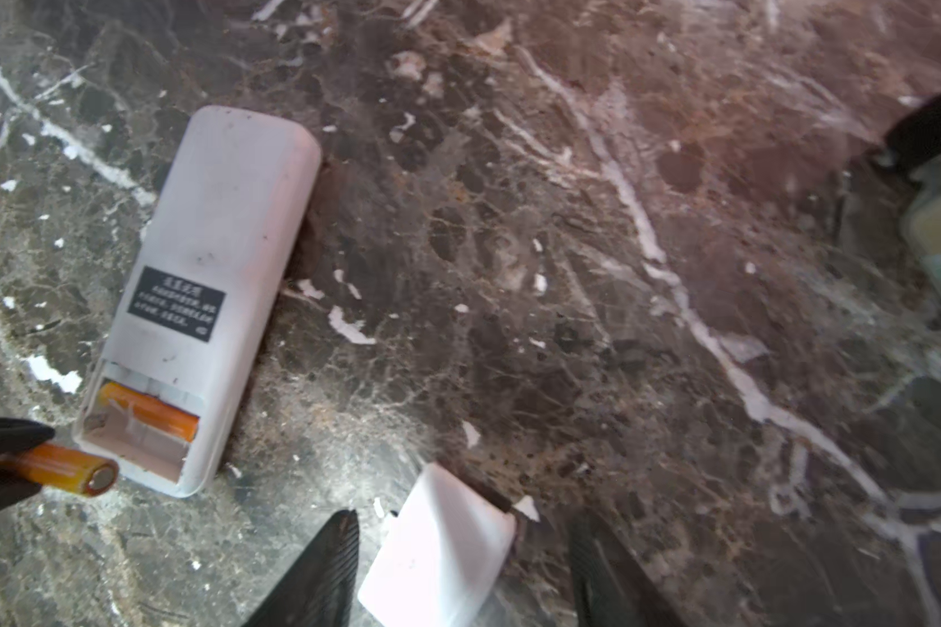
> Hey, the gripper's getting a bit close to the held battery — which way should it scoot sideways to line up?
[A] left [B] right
A
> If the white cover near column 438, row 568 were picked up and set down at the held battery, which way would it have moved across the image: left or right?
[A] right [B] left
B
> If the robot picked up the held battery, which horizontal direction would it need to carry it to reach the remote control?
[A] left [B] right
B
